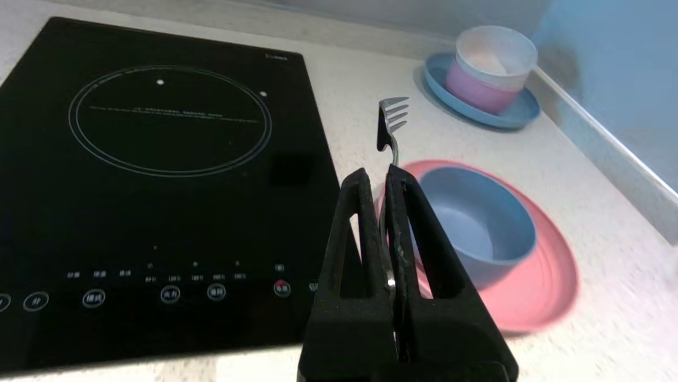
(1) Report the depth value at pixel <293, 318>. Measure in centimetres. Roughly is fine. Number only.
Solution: 27
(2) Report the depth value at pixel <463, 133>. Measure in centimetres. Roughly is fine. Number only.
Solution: 52
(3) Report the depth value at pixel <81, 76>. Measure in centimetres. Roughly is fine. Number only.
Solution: 41
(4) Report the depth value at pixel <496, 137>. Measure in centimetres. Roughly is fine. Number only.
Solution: 53
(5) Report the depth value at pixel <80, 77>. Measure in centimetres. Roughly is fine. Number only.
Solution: 41
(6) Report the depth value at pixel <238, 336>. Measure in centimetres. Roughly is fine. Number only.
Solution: 25
